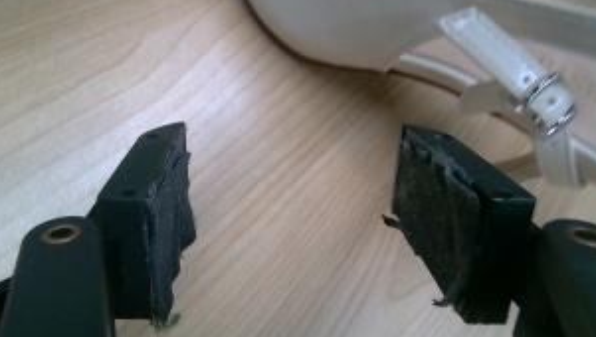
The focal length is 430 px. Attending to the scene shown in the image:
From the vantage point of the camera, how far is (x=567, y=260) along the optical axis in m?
0.07

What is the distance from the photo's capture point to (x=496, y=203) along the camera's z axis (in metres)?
0.07

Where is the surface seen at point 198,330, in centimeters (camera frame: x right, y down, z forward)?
(-2.9, 4.8, 12.6)

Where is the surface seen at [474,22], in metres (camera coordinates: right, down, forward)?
(0.045, -0.038, 0.116)

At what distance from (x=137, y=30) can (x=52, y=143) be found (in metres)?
0.05

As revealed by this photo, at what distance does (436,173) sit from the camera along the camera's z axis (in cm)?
8.9

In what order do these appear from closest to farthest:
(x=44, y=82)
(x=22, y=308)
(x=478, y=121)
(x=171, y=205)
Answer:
(x=22, y=308) → (x=171, y=205) → (x=44, y=82) → (x=478, y=121)

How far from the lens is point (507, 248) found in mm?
78

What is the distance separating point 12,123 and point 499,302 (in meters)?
0.13

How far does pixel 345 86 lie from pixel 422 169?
0.10m

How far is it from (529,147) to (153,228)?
20.7cm

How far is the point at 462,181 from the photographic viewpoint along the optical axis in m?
0.08

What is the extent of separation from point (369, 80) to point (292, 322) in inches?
4.25

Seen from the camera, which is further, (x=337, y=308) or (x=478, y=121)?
(x=478, y=121)

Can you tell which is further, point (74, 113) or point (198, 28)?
point (198, 28)

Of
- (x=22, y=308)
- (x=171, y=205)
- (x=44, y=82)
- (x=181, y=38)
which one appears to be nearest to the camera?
(x=22, y=308)

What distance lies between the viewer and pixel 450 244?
0.09 meters

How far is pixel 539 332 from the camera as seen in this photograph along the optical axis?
7.3cm

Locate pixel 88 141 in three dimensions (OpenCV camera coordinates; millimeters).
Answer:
(-67, -8, 129)

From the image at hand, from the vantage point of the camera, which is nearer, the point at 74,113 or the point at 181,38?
the point at 74,113

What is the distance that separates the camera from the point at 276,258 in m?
0.14

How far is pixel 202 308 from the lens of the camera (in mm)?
128

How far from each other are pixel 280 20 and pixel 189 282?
102 mm
